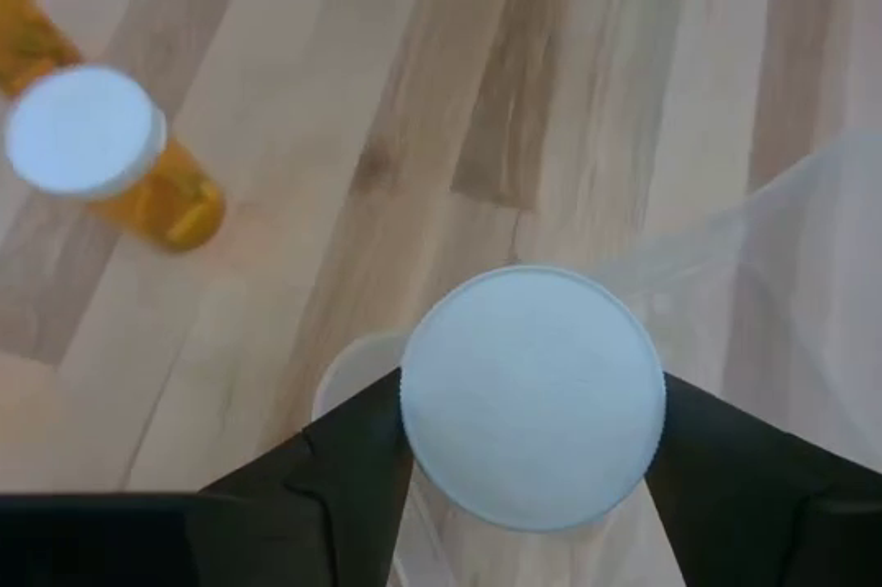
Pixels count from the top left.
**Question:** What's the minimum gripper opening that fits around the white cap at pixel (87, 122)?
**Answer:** 5cm

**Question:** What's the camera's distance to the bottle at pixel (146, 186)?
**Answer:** 18cm

